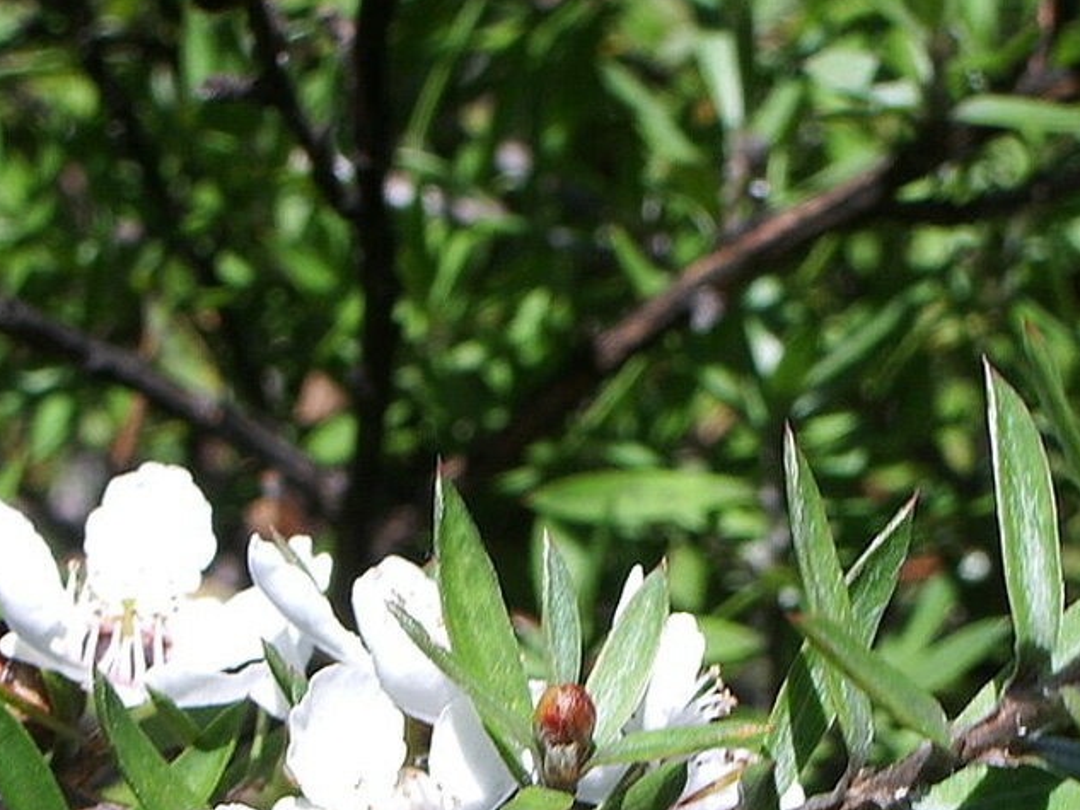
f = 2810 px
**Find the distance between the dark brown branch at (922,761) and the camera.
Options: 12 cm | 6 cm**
12 cm

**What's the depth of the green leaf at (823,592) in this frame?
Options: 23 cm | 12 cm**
12 cm

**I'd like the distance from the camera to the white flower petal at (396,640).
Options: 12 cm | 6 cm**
12 cm

